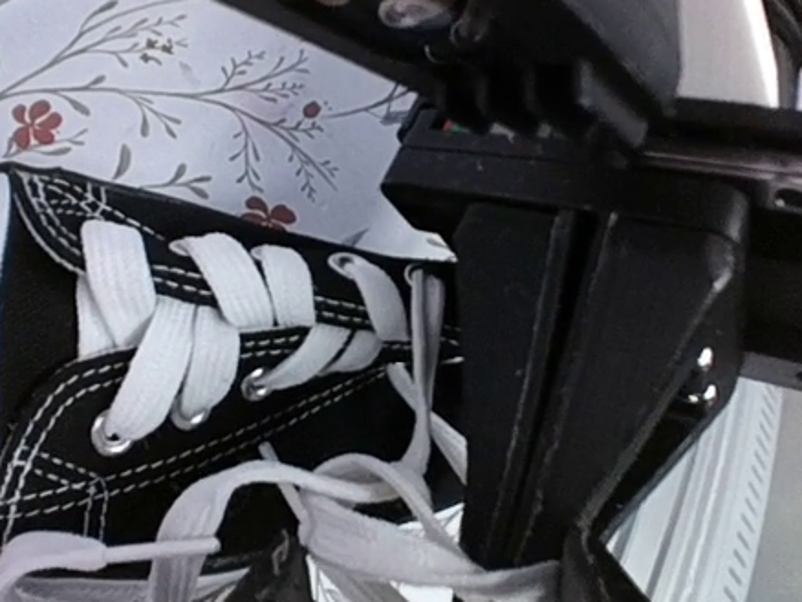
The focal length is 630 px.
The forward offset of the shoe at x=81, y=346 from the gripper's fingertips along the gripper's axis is 0.7 inches.
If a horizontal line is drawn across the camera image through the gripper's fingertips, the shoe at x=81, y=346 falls above it.
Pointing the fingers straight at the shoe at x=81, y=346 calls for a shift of 2.5 inches left and 1.1 inches up.
